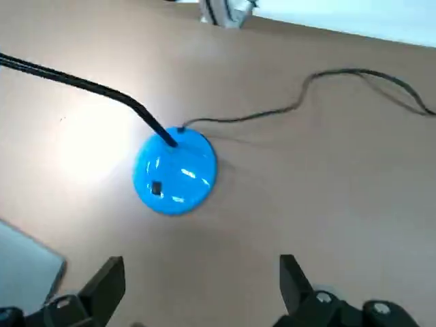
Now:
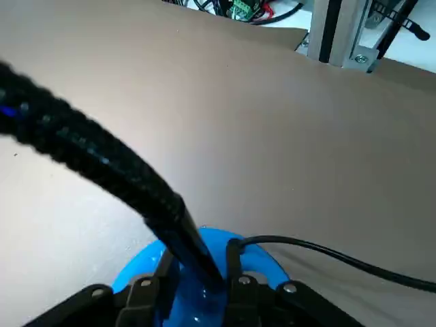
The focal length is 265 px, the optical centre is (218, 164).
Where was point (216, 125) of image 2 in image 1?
[163, 75]
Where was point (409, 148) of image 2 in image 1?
[255, 68]
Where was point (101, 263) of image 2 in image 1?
[124, 152]
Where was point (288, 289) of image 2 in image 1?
on the gripper
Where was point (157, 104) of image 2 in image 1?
[129, 69]
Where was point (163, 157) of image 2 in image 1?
[140, 98]
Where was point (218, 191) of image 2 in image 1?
[169, 109]
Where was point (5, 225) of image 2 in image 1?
[71, 149]
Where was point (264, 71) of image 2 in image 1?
[185, 36]
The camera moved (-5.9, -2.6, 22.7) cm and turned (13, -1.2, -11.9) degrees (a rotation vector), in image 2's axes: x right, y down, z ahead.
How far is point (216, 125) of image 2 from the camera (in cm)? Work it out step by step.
Match in image 1: (163, 75)
Lens distortion: small
Corrected for the turn = (163, 75) rotated by (-13, 1.2, 11.9) degrees = (184, 130)
Shift in x = 184 - 216 = -32 px
Pixels from centre = 184 - 218 = -34 px
Depth = (focal length * move right - pixels from centre * move ahead) / shift = (265 * (-5.9) - (-34) * 22.7) / (-32) = (-1563.5 - (-771.8)) / (-32) = -791.7 / (-32) = 24.7 cm
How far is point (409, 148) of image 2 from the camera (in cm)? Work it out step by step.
Match in image 1: (255, 68)
Lens distortion: small
Corrected for the turn = (255, 68) rotated by (-13, 1.2, 11.9) degrees = (271, 141)
Shift in x = 271 - 409 = -138 px
Pixels from centre = 271 - 218 = 53 px
Depth = (focal length * move right - pixels from centre * move ahead) / shift = (265 * (-5.9) - 53 * 22.7) / (-138) = (-1563.5 - 1203.1) / (-138) = -2766.6 / (-138) = 20.0 cm
